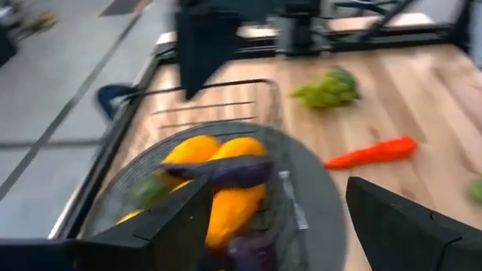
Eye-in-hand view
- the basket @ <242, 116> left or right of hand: Left.
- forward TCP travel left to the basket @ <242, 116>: 39.6 cm.
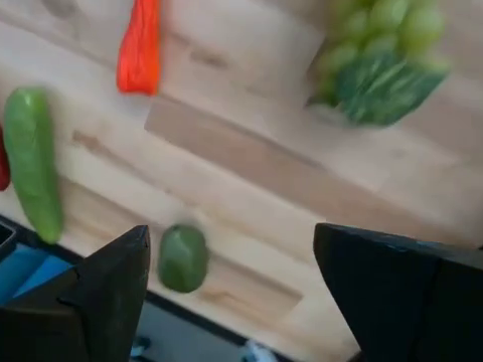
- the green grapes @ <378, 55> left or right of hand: Right.
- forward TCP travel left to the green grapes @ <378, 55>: 10.2 cm.
